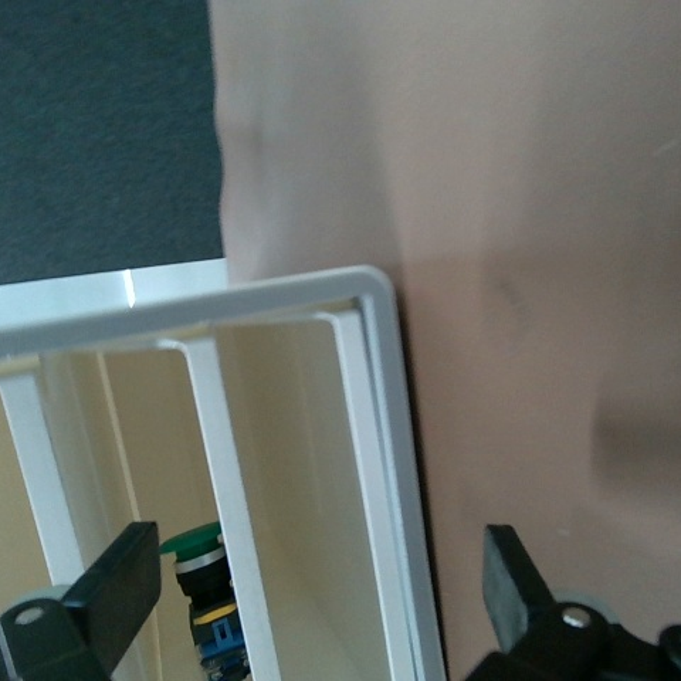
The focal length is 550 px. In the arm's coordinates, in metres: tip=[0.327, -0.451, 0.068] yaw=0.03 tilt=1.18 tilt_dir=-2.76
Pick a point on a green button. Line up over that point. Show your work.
Green button: at (199, 568)
Spot straight below the gripper: (524, 486)
Offset right in the picture ≈ -0.116 m
Offset up in the picture ≈ -0.099 m
Picture right, in the arm's axes = (cos(yaw), sin(yaw)) = (cos(0.03), sin(0.03)) = (1.000, 0.030)
Picture up, in the arm's axes = (-sin(yaw), cos(yaw)) = (-0.030, 1.000)
Move = offset right × picture right + offset up × picture up = -0.116 × (1.000, 0.030) + (-0.099) × (-0.030, 1.000) = (-0.113, -0.102) m
Target = tip + move = (0.327, -0.451) + (-0.113, -0.102) = (0.214, -0.553) m
Length of the move = √((-0.113)² + (-0.102)²) = 0.152 m
Lined up before moving (within 0.02 m)? 0.152 ≥ 0.02, so no
